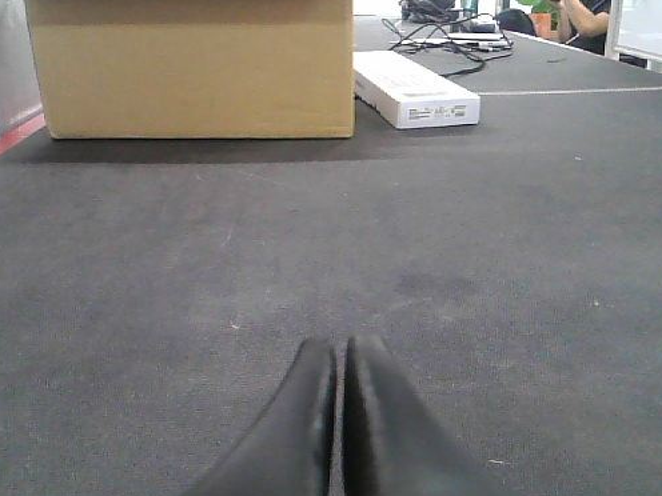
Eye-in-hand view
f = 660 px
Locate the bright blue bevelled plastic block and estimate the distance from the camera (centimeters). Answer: Not in frame
